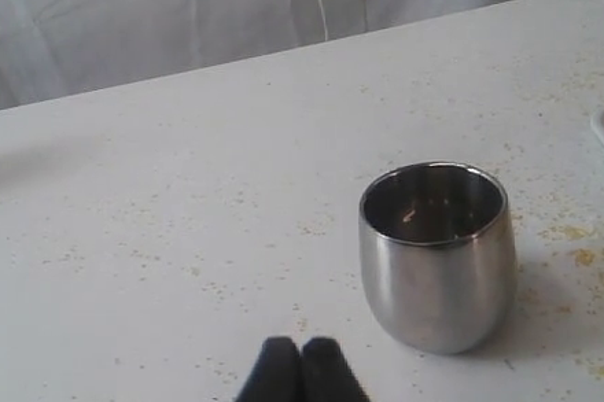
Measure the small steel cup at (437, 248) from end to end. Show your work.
Physical size: about 9.1 cm
Edge pixels: (437, 162), (437, 353)
Size in the image = 353 - 162 = 191 px
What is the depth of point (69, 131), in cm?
64.0
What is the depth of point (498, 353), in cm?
31.7
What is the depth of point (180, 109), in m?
0.636
